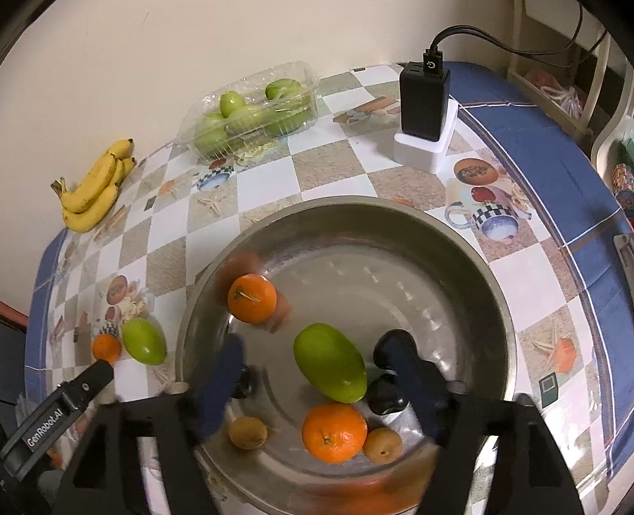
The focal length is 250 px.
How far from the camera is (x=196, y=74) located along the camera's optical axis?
303mm

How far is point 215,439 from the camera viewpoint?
0.449 ft

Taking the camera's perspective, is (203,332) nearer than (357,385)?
No

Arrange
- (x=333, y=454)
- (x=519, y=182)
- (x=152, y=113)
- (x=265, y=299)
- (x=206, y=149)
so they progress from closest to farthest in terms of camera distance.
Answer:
1. (x=333, y=454)
2. (x=265, y=299)
3. (x=519, y=182)
4. (x=206, y=149)
5. (x=152, y=113)

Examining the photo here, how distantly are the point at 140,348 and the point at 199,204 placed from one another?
17.2 cm

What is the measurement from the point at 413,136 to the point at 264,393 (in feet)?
0.845

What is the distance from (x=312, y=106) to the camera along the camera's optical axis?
266 millimetres

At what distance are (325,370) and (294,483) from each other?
98 mm

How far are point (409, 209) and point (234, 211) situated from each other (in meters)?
0.172

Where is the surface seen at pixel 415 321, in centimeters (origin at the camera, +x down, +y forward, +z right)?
(4.6, 16.8, 7.1)

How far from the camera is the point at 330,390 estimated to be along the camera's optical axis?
0.134 meters

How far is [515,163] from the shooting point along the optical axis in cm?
20.6

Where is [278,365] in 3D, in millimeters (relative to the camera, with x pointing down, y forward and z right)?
(80, 176, -29)

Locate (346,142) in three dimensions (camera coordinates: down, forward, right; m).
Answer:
(-0.129, 0.263, 0.033)

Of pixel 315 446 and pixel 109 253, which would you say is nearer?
pixel 315 446

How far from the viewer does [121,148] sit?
13.17 inches

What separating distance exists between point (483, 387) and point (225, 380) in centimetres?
15.3

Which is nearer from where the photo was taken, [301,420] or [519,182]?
[301,420]

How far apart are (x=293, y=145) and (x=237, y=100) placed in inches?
5.47

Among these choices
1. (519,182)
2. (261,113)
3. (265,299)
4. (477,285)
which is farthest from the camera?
(261,113)

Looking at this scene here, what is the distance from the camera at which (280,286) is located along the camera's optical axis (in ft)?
0.666

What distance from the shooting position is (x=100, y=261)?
0.952 ft

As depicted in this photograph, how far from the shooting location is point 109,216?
1.122 feet
